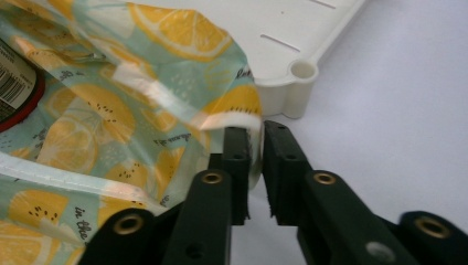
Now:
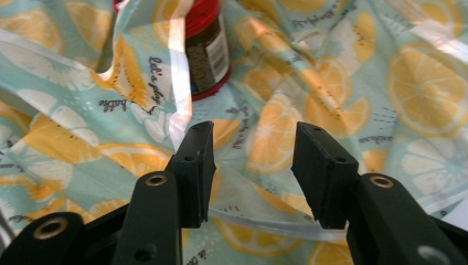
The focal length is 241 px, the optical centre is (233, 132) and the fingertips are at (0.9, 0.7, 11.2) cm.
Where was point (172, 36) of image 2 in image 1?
out of view
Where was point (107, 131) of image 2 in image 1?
out of view
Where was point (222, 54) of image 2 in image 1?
[7, 78]
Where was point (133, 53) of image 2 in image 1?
out of view
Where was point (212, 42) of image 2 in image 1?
out of view
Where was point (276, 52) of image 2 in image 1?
[49, 70]
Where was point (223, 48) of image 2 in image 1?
[6, 70]
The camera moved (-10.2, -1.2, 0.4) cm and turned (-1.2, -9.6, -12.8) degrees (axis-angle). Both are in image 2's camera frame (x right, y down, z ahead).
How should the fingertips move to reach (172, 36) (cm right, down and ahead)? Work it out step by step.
In image 1: out of view, so can't triangulate
Depth by eye ≈ 13.0 cm
Right of the camera = (x − centre x) × depth / focal length = (172 − 233) × 13.0 / 241 = -3.3 cm
Down from the camera = (y − centre y) × depth / focal length = (36 − 132) × 13.0 / 241 = -5.2 cm
Offset = (right, down, depth) − fingertips = (-3.3, -5.2, 13.0) − (0.9, 0.7, 11.2) = (-4.2, -5.9, 1.8) cm
Between the fingers? no
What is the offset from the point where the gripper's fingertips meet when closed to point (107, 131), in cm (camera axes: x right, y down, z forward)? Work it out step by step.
In image 1: out of view, so can't triangulate
Depth by eye ≈ 14.4 cm
Right of the camera = (x − centre x) × depth / focal length = (107 − 233) × 14.4 / 241 = -7.5 cm
Down from the camera = (y − centre y) × depth / focal length = (131 − 132) × 14.4 / 241 = -0.1 cm
Offset = (right, down, depth) − fingertips = (-7.5, -0.1, 14.4) − (0.9, 0.7, 11.2) = (-8.4, -0.8, 3.2) cm
Between the fingers? no
